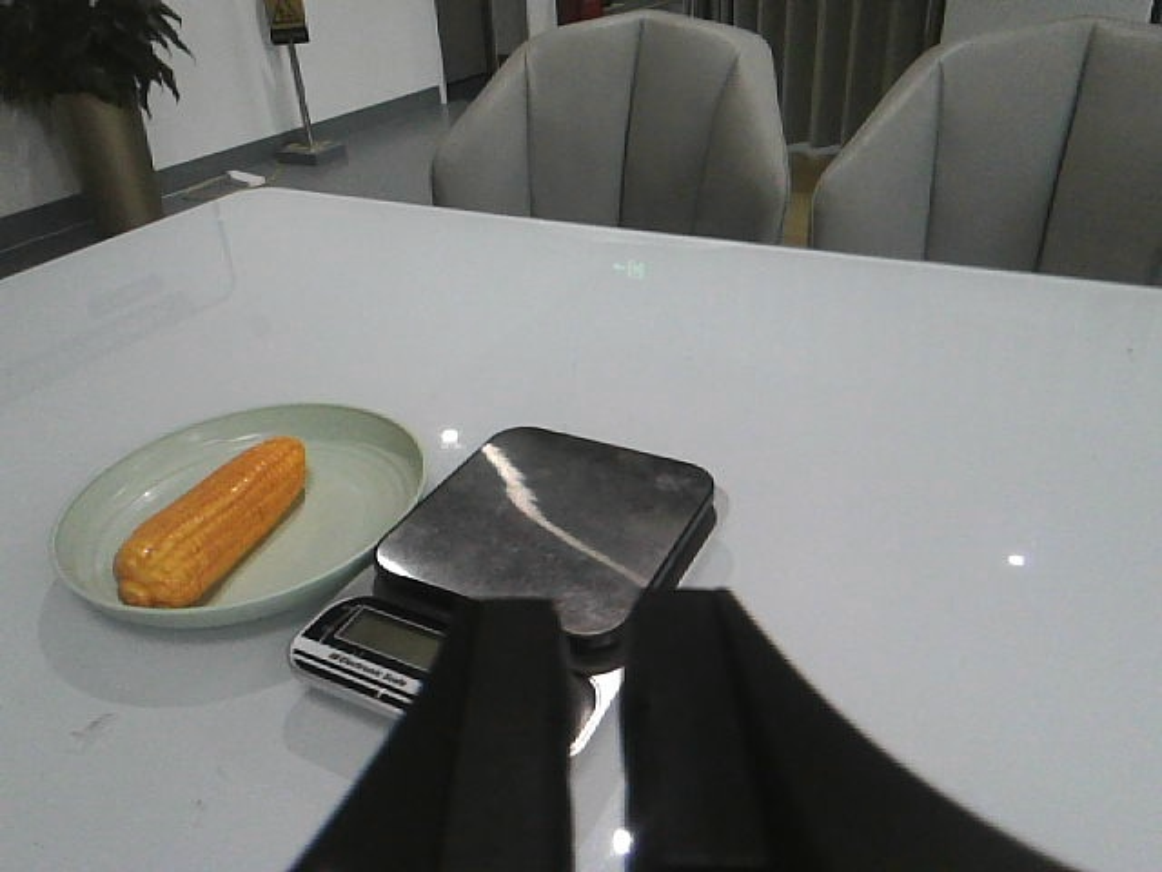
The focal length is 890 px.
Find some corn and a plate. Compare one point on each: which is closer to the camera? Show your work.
Corn: pixel (200, 536), depth ≈ 44.9 cm
Plate: pixel (365, 462), depth ≈ 56.1 cm
Depths: 44.9 < 56.1
Closer: corn
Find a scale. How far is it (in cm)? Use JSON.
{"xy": [574, 522], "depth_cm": 44.8}
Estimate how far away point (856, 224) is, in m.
1.058
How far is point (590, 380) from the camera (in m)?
0.663
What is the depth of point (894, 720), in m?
0.382
